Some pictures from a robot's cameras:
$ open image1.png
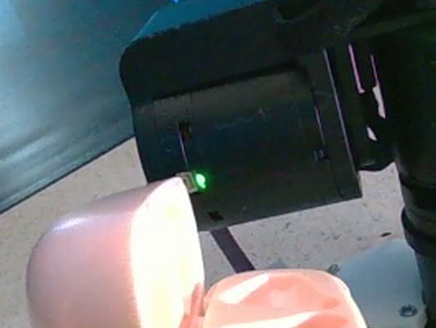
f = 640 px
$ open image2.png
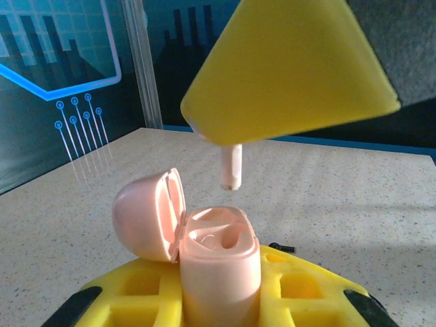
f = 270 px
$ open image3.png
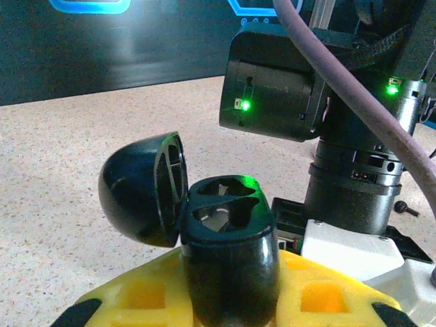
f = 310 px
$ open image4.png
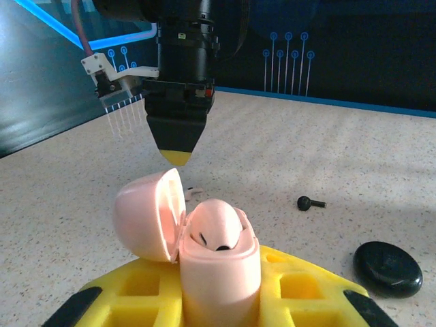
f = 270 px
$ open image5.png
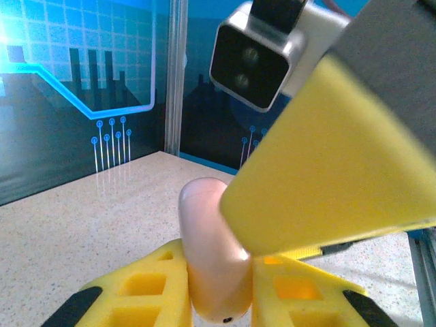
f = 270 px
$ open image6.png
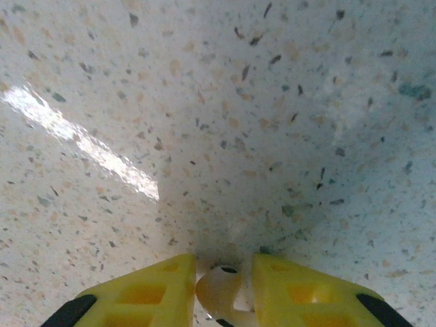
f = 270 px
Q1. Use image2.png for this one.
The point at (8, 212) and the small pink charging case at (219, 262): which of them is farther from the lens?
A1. The point at (8, 212) is further away.

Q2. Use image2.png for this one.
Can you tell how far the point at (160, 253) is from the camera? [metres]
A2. That's 0.062 m.

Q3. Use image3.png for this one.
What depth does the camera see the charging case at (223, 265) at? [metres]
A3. It's roughly 0.058 m from the lens.

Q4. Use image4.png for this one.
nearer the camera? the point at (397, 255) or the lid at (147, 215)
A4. the lid at (147, 215)

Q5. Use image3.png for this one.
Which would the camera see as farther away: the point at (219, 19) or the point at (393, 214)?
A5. I think the point at (219, 19).

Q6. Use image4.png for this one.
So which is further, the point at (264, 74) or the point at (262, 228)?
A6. My answer is the point at (264, 74).

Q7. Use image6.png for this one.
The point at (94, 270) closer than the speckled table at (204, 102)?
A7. No

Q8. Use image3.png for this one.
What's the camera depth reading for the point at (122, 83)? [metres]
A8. Roughly 0.616 m.

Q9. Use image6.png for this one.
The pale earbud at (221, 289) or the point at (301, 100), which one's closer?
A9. The point at (301, 100) is closest.

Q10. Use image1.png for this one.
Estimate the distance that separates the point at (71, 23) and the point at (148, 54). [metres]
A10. About 0.506 m.

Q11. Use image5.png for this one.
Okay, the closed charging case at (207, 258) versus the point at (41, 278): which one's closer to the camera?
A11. Closer: the closed charging case at (207, 258)

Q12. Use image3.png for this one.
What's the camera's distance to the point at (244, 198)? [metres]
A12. Roughly 0.081 m from the viewpoint.

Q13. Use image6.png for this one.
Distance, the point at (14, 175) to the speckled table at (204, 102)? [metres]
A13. Looks like 0.070 m.

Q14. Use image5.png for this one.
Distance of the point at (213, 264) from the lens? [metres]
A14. I'd say 0.070 m.

